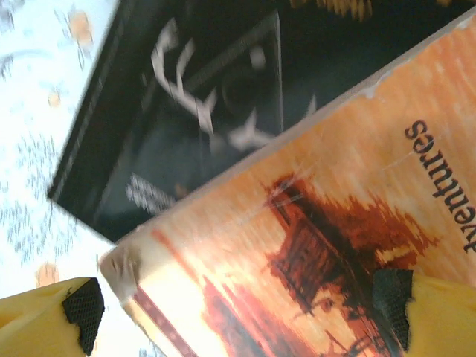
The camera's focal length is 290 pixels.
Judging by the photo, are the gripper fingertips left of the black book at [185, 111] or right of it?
Right

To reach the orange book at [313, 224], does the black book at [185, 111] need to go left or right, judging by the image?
Right

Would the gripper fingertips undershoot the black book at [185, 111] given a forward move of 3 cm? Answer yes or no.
Yes

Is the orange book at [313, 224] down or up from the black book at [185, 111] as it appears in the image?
Down

